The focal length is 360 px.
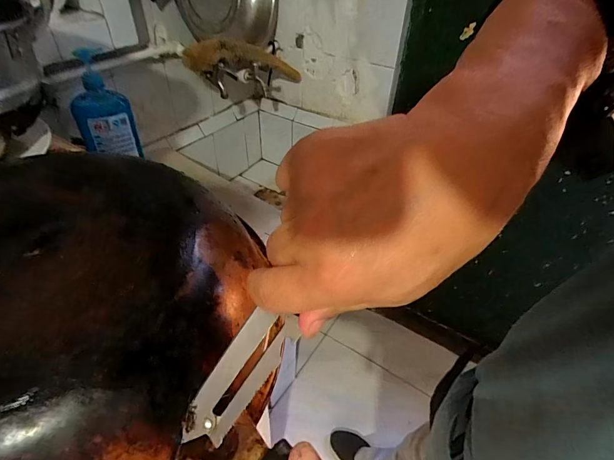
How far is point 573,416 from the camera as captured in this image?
191 millimetres

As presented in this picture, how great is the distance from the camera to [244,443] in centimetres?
21.4

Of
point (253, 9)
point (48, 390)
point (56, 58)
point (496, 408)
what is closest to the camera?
point (48, 390)

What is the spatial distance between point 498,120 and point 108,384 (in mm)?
209

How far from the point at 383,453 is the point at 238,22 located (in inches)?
52.86

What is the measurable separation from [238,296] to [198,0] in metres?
0.989

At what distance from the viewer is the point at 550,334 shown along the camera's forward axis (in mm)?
241

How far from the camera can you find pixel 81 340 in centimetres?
17.6

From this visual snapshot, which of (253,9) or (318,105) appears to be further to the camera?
(318,105)

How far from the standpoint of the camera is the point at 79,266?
20.5cm

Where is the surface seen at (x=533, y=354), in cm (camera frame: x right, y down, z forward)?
(15.5, 8.5, 24.3)

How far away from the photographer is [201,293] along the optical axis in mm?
212

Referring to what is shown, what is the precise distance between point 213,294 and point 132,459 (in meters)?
0.090

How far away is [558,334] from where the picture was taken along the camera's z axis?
23.4cm

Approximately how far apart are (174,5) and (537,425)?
1.016 m

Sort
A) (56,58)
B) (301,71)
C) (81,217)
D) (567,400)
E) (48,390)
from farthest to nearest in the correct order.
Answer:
(301,71) → (56,58) → (81,217) → (567,400) → (48,390)

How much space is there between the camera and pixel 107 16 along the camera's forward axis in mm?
738

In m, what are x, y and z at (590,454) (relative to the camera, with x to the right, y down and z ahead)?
(0.144, 0.115, 0.181)

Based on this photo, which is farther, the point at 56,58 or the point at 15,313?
the point at 56,58

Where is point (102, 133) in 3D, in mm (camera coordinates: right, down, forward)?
(-413, -196, 720)

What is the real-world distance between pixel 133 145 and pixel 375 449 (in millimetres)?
1065

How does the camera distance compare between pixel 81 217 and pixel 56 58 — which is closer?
pixel 81 217

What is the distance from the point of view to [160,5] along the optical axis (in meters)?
0.838
